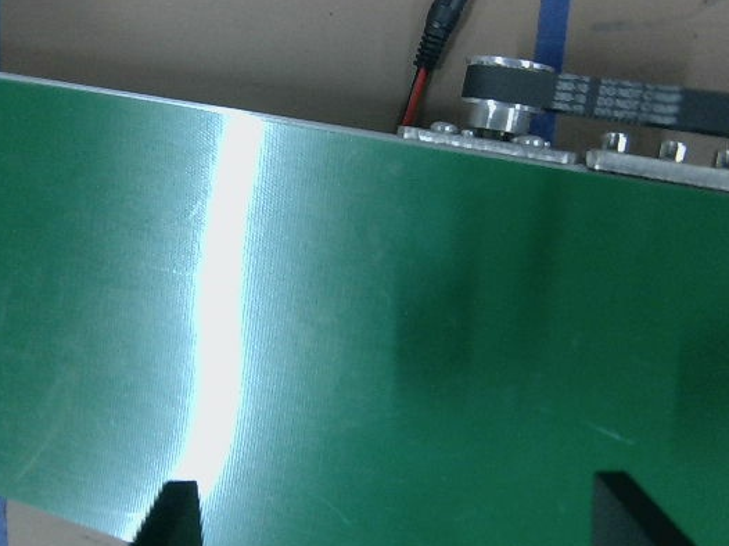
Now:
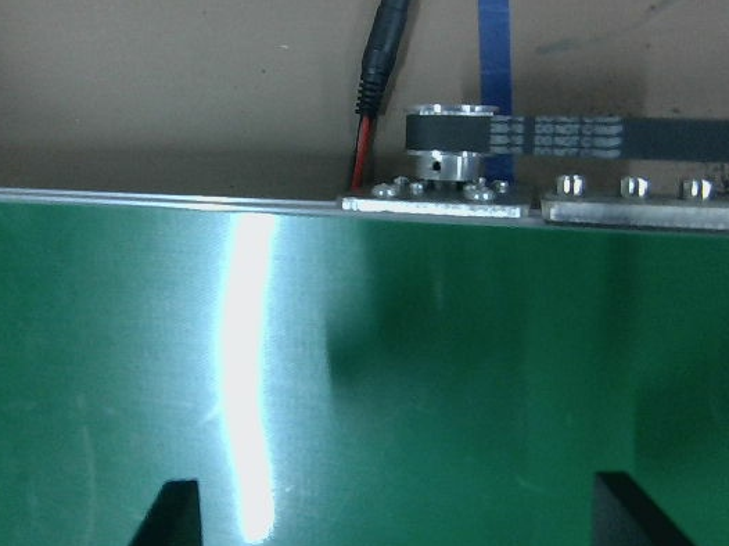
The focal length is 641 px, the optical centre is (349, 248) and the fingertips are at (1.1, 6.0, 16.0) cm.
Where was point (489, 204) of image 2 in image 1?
[540, 148]
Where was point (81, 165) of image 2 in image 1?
[140, 81]
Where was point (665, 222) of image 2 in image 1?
[699, 181]
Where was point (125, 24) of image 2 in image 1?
out of view
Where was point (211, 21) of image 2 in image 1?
out of view
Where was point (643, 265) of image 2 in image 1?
[673, 218]
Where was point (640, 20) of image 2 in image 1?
[693, 11]
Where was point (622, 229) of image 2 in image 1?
[659, 183]
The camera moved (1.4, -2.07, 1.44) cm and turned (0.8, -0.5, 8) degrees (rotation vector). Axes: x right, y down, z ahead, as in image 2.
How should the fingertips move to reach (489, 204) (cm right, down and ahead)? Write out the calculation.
Same point in image 1: (540, 148)
Lens distortion: small
Without the rotation = (540, 148) rotated by (-0.8, 0.5, -8) degrees = (530, 131)
Parallax in y = 131 - 204 = -73 px
Pixels from centre = 131 - 248 = -117 px
Depth = (focal length · move down - pixels from centre · move ahead) / parallax = (641 · (-2.07) - (-117) · 1.44) / (-73) = (-1326.87 - (-168.48)) / (-73) = -1158.39 / (-73) = 15.9 cm
Right of the camera = (x - centre x) · depth / focal length = (489 - 349) · 15.9 / 641 = 3.5 cm
Down from the camera = (y - centre y) · depth / focal length = (204 - 248) · 15.9 / 641 = -1.1 cm
Offset = (right, down, depth) - fingertips = (3.5, -1.1, 15.9) - (1.1, 6.0, 16.0) = (2.4, -7.1, -0.1) cm
Between the fingers? no
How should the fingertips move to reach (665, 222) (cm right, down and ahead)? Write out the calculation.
Same point in image 1: (699, 181)
Lens distortion: small
Without the rotation = (699, 181) rotated by (-0.8, 0.5, -8) degrees = (693, 141)
Parallax in y = 141 - 222 = -81 px
Pixels from centre = 141 - 248 = -107 px
Depth = (focal length · move down - pixels from centre · move ahead) / parallax = (641 · (-2.07) - (-107) · 1.44) / (-81) = (-1326.87 - (-154.08)) / (-81) = -1172.79 / (-81) = 14.5 cm
Right of the camera = (x - centre x) · depth / focal length = (665 - 349) · 14.5 / 641 = 7.1 cm
Down from the camera = (y - centre y) · depth / focal length = (222 - 248) · 14.5 / 641 = -0.6 cm
Offset = (right, down, depth) - fingertips = (7.1, -0.6, 14.5) - (1.1, 6.0, 16.0) = (6.0, -6.6, -1.5) cm
Between the fingers? no
